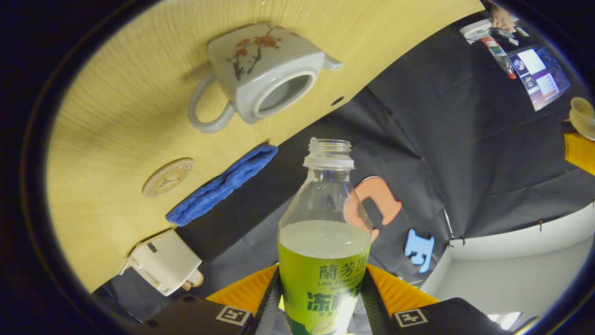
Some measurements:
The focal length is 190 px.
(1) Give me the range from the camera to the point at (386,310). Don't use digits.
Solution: sixty-one millimetres
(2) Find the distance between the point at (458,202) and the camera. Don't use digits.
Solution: nine hundred six millimetres
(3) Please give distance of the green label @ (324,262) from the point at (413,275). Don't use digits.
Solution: one thousand three hundred seventy millimetres
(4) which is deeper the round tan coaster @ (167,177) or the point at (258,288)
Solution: the round tan coaster @ (167,177)
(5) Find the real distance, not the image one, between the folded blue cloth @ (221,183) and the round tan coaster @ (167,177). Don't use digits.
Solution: two hundred sixteen millimetres
